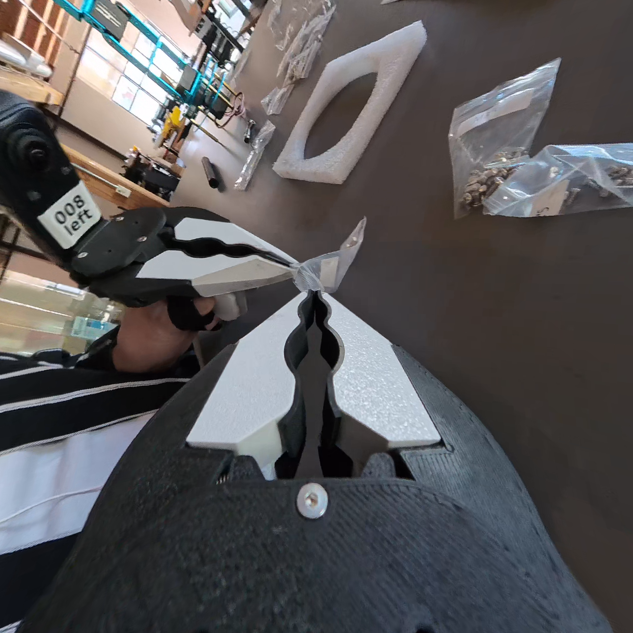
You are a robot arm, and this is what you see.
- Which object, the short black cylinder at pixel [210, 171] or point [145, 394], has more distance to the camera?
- the short black cylinder at pixel [210, 171]
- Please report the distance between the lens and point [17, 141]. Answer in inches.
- 5.4 inches
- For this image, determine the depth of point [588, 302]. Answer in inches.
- 3.6 inches
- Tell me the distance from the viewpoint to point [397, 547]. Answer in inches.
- 1.7 inches
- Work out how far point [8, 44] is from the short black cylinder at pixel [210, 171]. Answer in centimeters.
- 731.4 centimeters
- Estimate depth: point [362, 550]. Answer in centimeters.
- 4.4 centimeters
